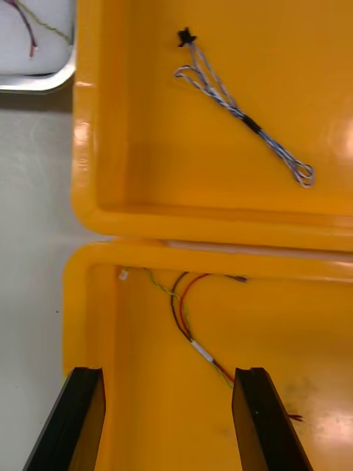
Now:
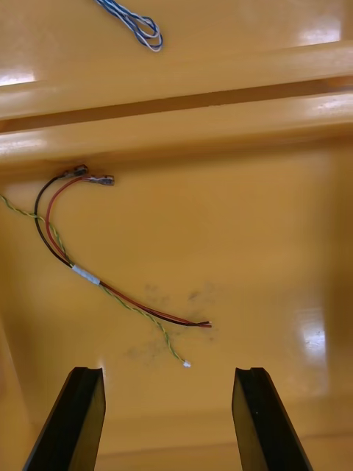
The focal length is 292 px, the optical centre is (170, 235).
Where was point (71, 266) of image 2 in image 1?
[191, 340]
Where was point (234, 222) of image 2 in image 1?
[341, 334]
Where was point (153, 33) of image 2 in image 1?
[308, 175]
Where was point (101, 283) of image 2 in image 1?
[213, 361]
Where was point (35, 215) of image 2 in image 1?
[172, 293]
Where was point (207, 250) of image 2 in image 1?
[312, 352]
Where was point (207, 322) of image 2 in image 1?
[299, 416]
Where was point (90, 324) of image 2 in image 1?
[192, 394]
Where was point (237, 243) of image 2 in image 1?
[340, 352]
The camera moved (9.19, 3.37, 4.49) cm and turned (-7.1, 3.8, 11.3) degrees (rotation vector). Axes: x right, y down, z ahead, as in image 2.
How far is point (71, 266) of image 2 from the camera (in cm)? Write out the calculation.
In image 1: (191, 340)
Lens distortion: small
With the camera's turn undone = (191, 340) rotated by (7.1, -3.8, -11.3) degrees = (187, 297)
Disparity in x = 187 - 71 = 116 px
Pixels from centre = 187 - 170 = 17 px
Depth = (focal length * move right - pixels from centre * move ahead) / disparity = (292 * 9.19 - 17 * 4.49) / 116 = (2683.48 - 76.33) / 116 = 2607.15 / 116 = 22.5 cm
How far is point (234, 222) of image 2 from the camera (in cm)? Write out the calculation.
In image 1: (341, 334)
Lens distortion: small
With the camera's turn undone = (341, 334) rotated by (7.1, -3.8, -11.3) degrees = (323, 262)
Disparity in x = 323 - 234 = 89 px
Pixels from centre = 323 - 170 = 153 px
Depth = (focal length * move right - pixels from centre * move ahead) / disparity = (292 * 9.19 - 153 * 4.49) / 89 = (2683.48 - 686.97) / 89 = 1996.51 / 89 = 22.4 cm
